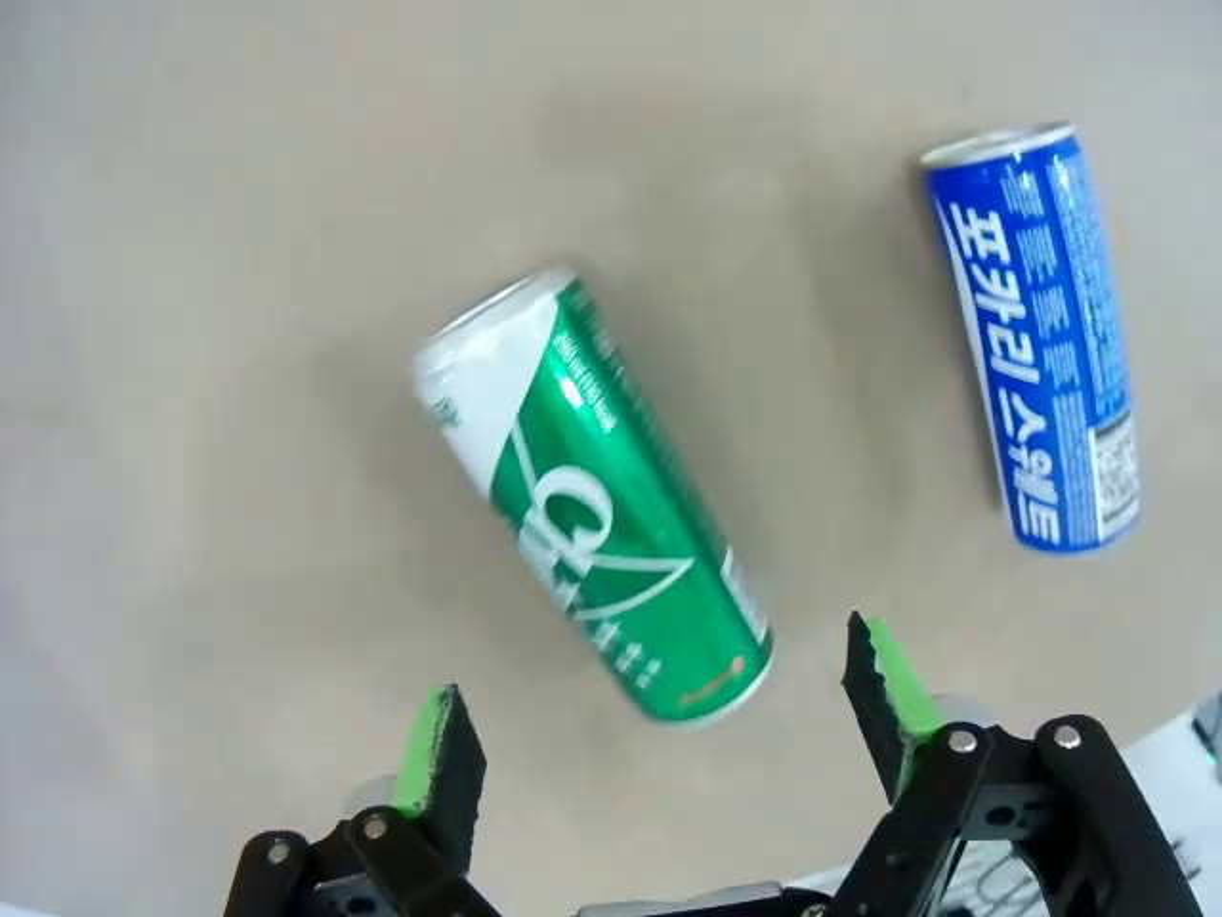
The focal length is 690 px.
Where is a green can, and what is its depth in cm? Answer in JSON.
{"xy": [590, 497], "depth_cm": 17.3}
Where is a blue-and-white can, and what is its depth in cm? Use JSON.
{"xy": [1035, 335], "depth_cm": 17.0}
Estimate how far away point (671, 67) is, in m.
0.18
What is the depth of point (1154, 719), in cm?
29.2
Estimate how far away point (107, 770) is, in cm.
27.0
